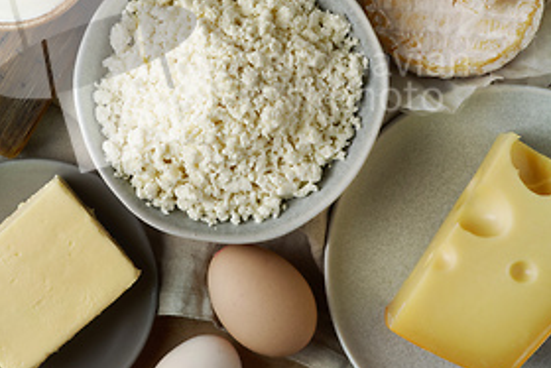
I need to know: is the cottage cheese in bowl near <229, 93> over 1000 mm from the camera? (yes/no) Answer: no
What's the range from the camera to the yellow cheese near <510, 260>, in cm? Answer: 54.8 cm
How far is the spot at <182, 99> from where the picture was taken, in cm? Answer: 51.4 cm
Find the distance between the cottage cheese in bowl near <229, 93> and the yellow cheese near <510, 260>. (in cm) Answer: 17.7 cm
